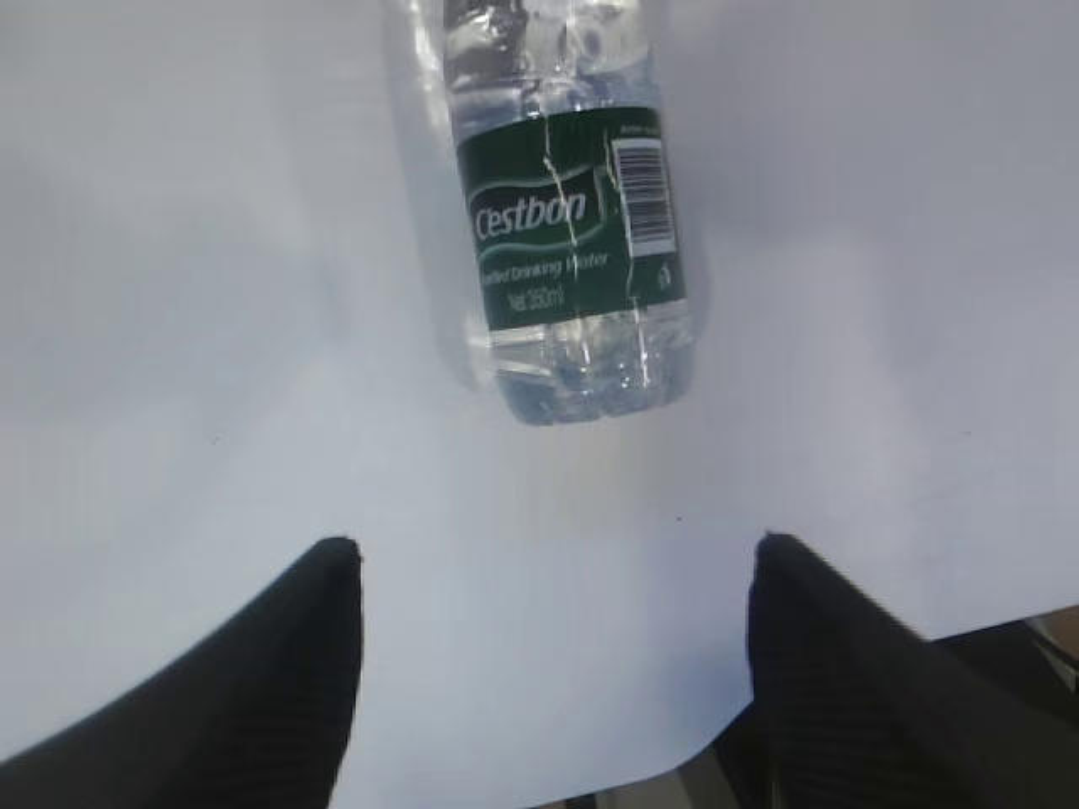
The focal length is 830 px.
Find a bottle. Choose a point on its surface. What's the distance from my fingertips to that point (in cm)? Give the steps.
Where the fingertips would meet: pixel (555, 595), depth: about 12.0 cm
Bottle: pixel (552, 96), depth: about 21.5 cm
Ahead = object depth - fingertip depth = 21.5 - 12.0 = 9.5 cm
Right of the fingertips: about 0.1 cm
Down from the fingertips: about -10.4 cm
Total distance = sqrt(ahead^2 + right^2 + down^2) = sqrt(9.5^2 + 0.1^2 + (-10.4)^2) = 14.1 cm
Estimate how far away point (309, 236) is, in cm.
26.9
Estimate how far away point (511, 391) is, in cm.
23.9
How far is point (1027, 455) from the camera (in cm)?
29.1
